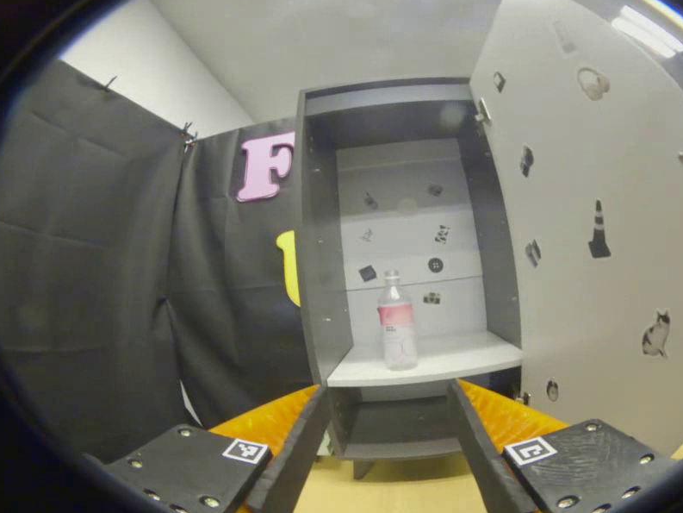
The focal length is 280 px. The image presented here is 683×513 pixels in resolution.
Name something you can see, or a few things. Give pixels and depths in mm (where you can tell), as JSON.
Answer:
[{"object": "cabinet", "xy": [407, 279], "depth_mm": 738}, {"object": "table", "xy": [400, 497]}]

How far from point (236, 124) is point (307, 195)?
2692mm

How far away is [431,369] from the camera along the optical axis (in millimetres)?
448

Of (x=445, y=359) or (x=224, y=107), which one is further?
(x=224, y=107)

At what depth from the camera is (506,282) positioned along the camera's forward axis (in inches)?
19.82

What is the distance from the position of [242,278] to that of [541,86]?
3.560 ft

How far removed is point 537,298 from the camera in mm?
334

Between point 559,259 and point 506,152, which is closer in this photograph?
point 559,259

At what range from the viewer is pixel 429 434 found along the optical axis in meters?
0.48

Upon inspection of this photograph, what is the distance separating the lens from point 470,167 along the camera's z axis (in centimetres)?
65.0

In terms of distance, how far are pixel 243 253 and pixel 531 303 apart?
0.98 metres

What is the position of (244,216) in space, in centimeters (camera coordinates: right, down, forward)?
(-41.3, -18.2, 109.5)

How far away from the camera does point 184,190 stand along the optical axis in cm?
115.9

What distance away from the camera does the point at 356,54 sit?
1.85m

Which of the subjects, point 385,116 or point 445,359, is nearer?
point 445,359

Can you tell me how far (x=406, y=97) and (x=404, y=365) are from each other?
0.66 meters

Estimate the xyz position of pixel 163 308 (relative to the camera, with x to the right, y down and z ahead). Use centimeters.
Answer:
(-78.2, 25.3, 99.1)

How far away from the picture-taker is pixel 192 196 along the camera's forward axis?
115.0 centimetres
